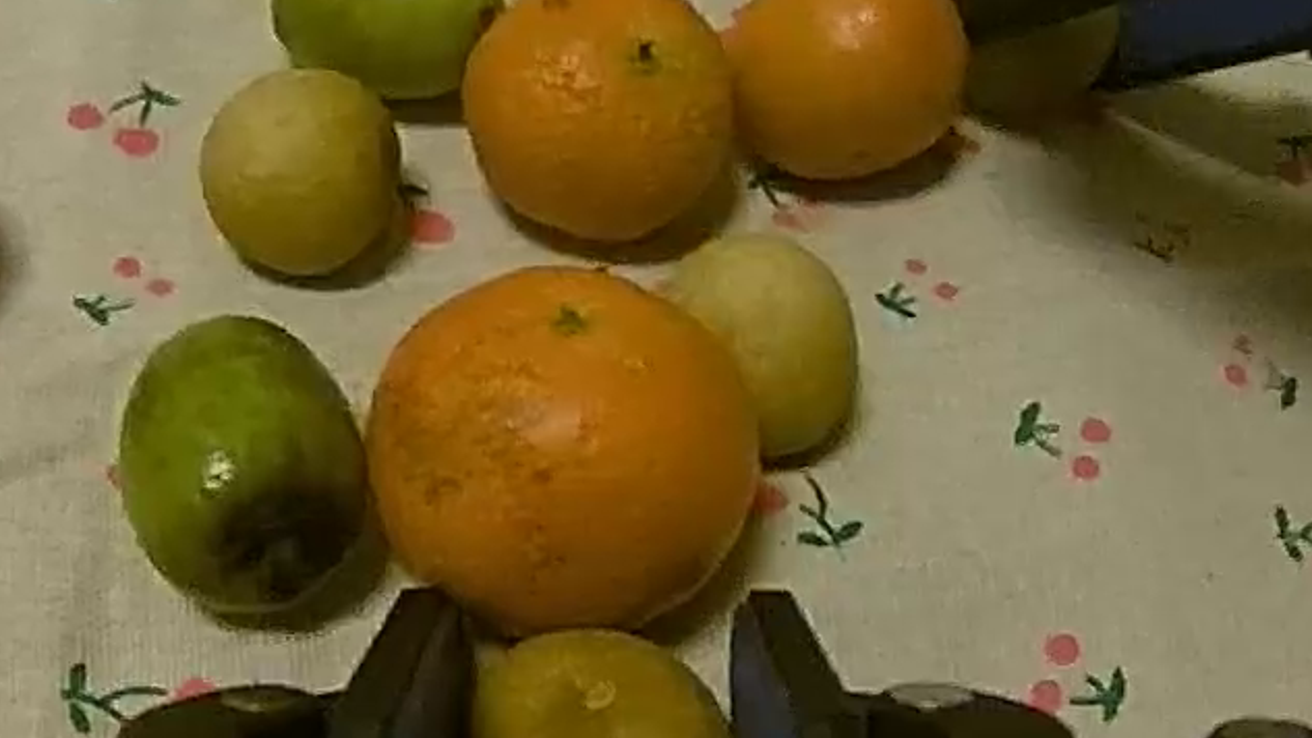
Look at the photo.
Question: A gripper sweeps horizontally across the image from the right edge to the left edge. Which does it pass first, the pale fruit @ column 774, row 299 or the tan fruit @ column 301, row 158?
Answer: the pale fruit

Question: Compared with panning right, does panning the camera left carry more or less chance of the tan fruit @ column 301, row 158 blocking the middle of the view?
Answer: more

